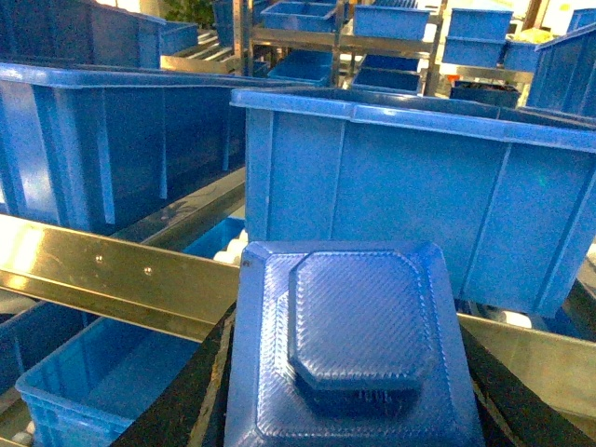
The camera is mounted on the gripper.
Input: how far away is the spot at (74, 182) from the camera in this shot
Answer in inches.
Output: 14.8 in
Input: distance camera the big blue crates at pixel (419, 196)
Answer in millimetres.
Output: 343 mm
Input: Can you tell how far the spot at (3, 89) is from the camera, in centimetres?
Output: 35.1 cm
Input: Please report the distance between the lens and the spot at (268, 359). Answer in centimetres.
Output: 6.6 cm
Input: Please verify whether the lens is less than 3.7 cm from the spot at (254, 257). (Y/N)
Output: N
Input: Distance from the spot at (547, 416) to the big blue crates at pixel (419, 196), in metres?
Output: 0.294 m
